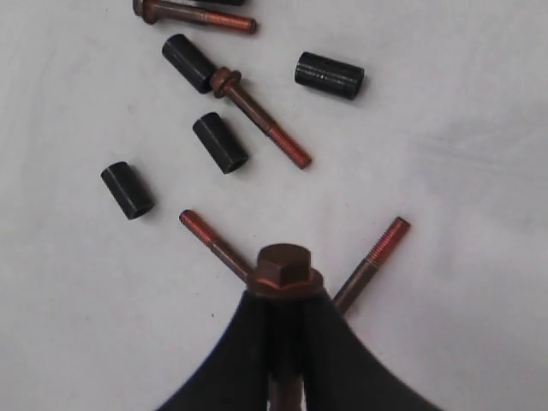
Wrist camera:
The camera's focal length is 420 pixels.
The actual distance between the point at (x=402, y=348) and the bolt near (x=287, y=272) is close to 6.3 inches.
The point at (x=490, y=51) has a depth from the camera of 8.4 inches.
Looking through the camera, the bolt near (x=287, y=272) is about 4.1 inches away.
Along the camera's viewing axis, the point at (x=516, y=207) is 8.4 inches out.
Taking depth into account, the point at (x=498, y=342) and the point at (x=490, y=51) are 5.8 inches apart.
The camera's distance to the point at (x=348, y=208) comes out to 9.3 inches.
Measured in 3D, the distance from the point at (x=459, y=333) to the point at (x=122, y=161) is 8.8 inches.
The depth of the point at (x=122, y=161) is 10.8 inches.
